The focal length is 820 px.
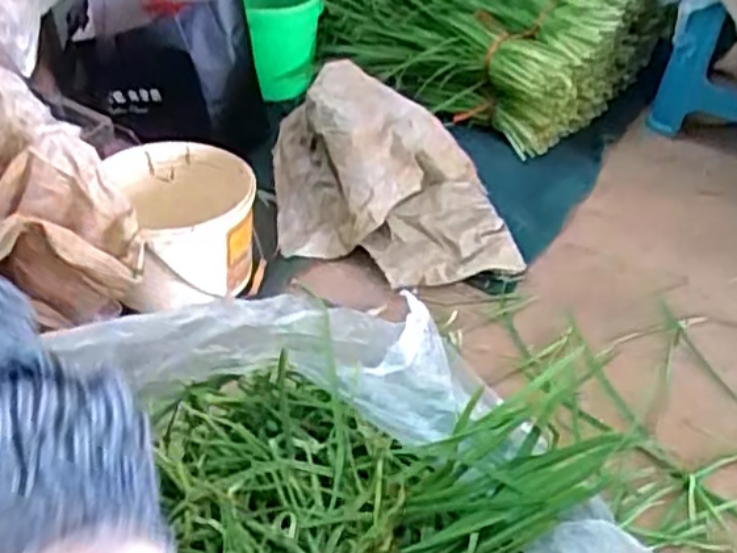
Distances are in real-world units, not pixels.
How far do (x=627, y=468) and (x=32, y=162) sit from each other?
740 mm

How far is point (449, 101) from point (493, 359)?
1.372 ft

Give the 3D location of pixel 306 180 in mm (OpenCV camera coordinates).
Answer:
(-88, -136, 1166)

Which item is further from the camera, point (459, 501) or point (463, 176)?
point (463, 176)

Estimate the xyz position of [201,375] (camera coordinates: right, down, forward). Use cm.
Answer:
(-12.6, 7.5, 61.6)

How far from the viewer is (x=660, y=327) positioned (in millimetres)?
1071

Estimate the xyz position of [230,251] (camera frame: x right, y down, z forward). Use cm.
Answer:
(-17.1, -3.1, 101.5)

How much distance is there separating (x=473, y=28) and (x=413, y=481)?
70.4 cm

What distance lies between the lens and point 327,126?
1.123 meters

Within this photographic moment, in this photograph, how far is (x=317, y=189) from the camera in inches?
45.09

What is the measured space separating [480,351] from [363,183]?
26.8 centimetres

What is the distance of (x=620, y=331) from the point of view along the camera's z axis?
1060 mm

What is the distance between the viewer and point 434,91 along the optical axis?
4.010 ft

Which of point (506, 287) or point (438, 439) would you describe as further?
point (506, 287)

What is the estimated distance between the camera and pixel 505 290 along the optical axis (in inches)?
43.22

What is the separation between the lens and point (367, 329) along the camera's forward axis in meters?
0.622

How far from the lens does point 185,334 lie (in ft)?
1.903

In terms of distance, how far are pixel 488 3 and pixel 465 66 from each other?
0.118 metres

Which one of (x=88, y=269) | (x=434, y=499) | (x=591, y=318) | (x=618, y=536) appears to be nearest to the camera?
(x=618, y=536)

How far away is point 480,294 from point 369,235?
0.168 meters

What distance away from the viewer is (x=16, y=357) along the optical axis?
0.276 m

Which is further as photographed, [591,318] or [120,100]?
[120,100]

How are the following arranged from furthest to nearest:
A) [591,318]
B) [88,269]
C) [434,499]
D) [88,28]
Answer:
[88,28] → [591,318] → [88,269] → [434,499]
